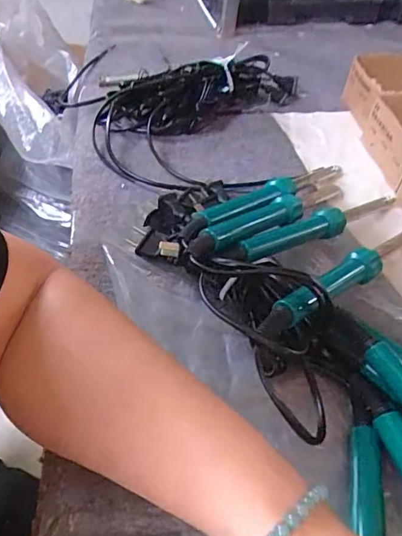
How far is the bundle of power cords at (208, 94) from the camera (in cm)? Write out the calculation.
Endpoints: (110, 129), (290, 76)
True span ~ 21.8 cm
Apparent span = sqrt((290 - 110)**2 + (129 - 76)**2) = 188 px
Focal length ~ 460 px
Distance from the camera = focal length * true span / apparent span = 460 * 21.8 / 188 = 53.3 cm
